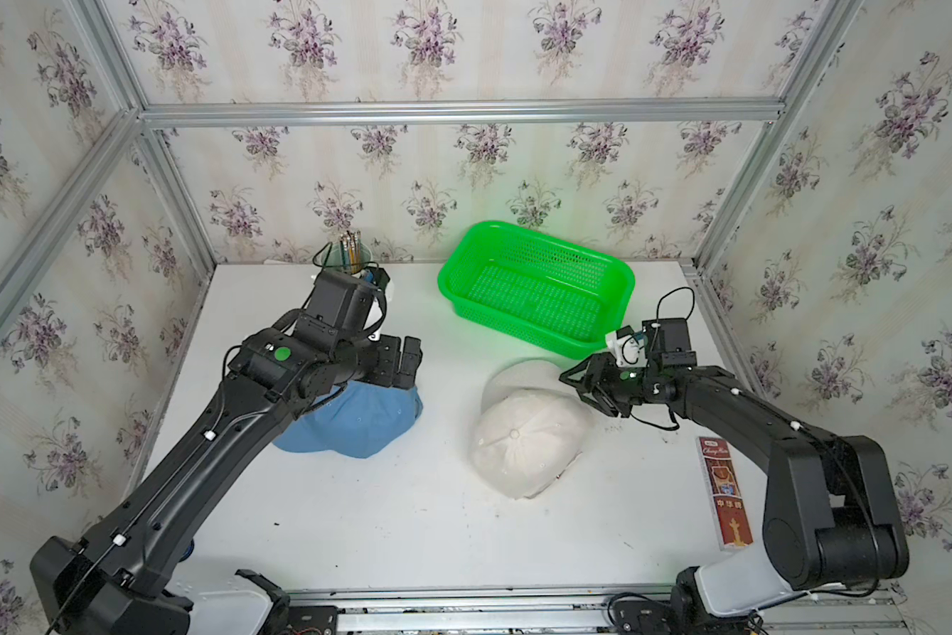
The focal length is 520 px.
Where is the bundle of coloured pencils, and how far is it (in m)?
(350, 242), 1.022 m
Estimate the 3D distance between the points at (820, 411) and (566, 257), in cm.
54.9
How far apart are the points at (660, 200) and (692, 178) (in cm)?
7.8
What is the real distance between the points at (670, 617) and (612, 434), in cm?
30.4
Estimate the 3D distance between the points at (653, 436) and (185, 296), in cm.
101.3
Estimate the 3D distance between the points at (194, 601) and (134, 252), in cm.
69.9
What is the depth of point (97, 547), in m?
0.393
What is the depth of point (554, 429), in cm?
81.3
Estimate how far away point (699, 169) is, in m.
1.098
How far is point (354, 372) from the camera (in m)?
0.603
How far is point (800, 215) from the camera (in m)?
0.981
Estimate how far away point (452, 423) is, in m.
0.959
